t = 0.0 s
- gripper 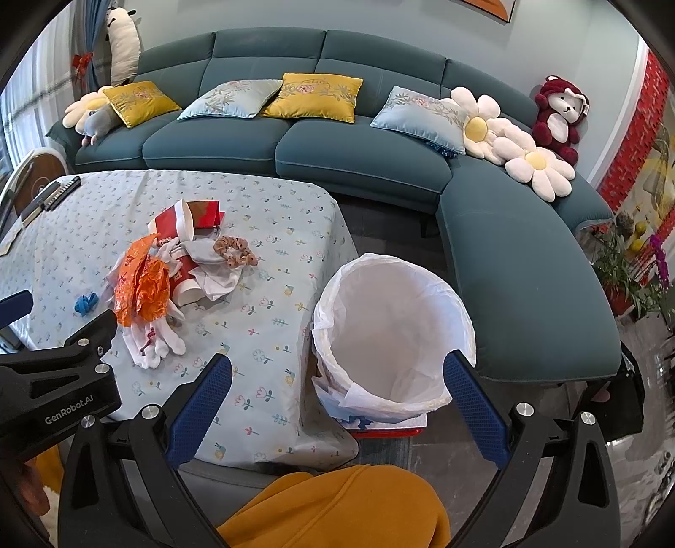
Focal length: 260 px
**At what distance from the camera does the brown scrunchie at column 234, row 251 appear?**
40.8 cm

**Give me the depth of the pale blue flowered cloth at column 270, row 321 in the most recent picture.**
36.2 cm

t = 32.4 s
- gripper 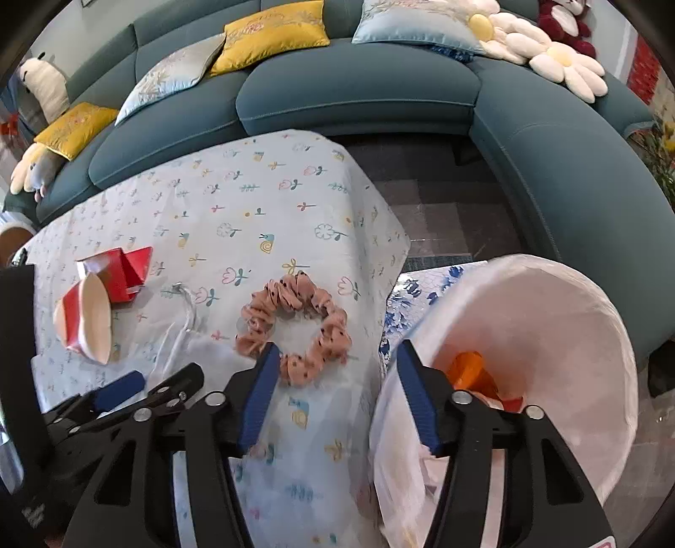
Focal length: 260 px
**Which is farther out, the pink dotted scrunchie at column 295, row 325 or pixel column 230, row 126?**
pixel column 230, row 126

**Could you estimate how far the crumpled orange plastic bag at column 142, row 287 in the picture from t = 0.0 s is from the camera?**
27.6 cm

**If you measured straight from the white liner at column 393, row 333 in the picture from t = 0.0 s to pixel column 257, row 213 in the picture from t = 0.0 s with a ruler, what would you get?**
37.3 cm

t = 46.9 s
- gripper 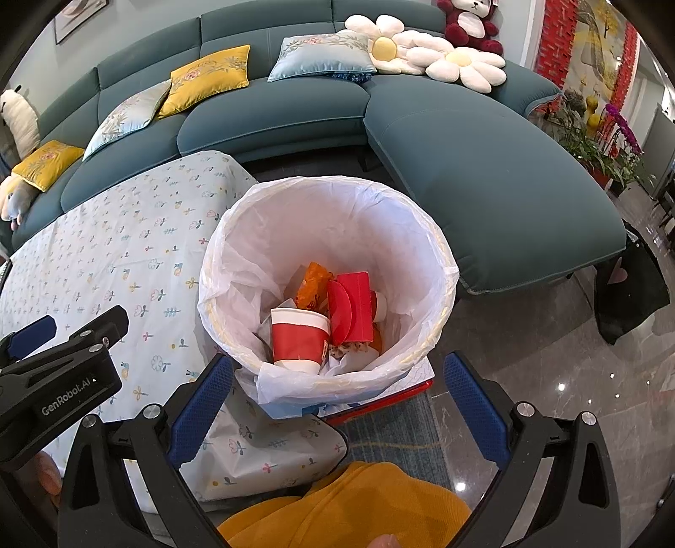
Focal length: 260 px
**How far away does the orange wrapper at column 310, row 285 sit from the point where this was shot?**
37.9 cm

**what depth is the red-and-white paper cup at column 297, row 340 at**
32.5 cm

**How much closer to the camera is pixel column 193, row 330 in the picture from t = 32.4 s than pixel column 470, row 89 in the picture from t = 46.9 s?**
64.5 cm

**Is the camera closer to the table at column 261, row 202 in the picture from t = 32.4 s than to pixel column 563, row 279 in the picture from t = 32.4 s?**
no

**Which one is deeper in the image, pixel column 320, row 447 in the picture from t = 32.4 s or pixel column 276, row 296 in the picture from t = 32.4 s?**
pixel column 276, row 296 in the picture from t = 32.4 s

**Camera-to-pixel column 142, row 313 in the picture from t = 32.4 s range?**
19.8 cm

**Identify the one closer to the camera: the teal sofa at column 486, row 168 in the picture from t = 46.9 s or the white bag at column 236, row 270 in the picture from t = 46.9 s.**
the white bag

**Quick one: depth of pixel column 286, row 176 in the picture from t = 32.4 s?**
25.3 cm

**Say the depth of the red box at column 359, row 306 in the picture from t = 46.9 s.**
33.0 cm

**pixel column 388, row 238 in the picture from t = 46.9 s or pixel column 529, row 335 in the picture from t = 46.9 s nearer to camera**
pixel column 388, row 238 in the picture from t = 46.9 s

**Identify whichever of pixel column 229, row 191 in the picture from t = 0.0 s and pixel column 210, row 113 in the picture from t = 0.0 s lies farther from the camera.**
pixel column 210, row 113 in the picture from t = 0.0 s

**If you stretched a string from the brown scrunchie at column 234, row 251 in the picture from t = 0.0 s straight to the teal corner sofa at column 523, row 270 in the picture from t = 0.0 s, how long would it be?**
71.9 cm

